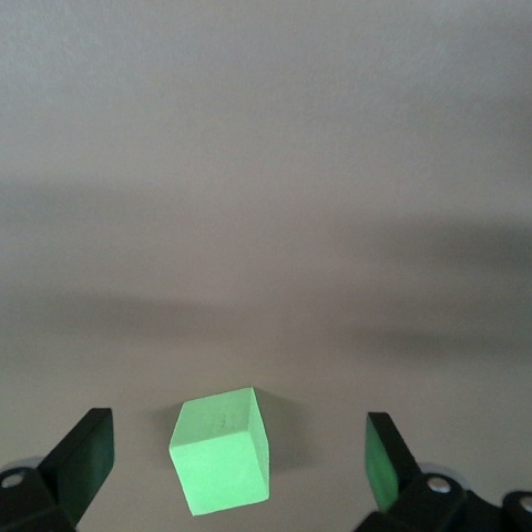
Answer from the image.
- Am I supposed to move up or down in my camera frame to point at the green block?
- Down
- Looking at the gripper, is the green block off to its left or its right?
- Left
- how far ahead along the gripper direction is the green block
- About 128 mm
